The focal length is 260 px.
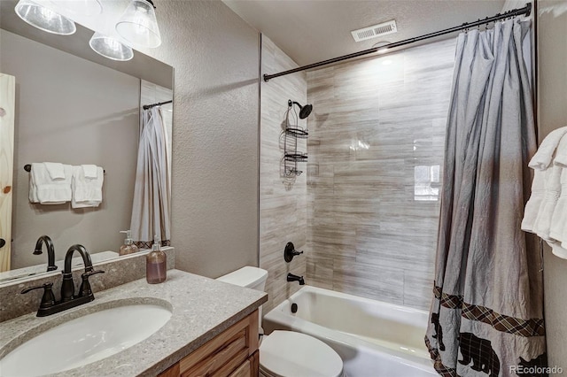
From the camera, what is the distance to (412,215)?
2201mm

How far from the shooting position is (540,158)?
0.87 metres

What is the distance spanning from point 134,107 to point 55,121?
0.33 meters

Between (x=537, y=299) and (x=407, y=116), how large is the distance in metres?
1.56

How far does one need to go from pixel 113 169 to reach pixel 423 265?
229 centimetres

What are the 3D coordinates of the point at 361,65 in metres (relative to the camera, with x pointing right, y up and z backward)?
(0.74, 1.17, -2.43)

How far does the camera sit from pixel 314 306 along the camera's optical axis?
8.09 feet

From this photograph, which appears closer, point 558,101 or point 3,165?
point 3,165

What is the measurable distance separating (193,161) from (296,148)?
1.25m

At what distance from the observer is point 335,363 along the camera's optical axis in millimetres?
1413

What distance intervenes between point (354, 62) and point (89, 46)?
2.14m

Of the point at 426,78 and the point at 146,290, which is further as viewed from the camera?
the point at 426,78

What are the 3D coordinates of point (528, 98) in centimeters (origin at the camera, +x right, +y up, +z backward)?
(118, 43, -124)

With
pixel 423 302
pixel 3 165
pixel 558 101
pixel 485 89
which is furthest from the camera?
pixel 423 302

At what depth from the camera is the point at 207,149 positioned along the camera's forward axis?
1590 mm

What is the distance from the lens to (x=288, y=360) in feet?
4.78

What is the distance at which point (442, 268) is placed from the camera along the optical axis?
4.67 ft

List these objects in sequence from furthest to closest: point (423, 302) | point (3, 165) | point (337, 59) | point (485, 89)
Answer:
point (423, 302)
point (337, 59)
point (485, 89)
point (3, 165)

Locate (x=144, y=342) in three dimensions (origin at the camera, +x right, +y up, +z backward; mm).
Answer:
(-387, -432, -716)

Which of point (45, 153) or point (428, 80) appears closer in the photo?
point (45, 153)

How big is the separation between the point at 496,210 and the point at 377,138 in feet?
4.10

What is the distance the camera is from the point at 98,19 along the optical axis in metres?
1.09

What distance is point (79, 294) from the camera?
0.94m
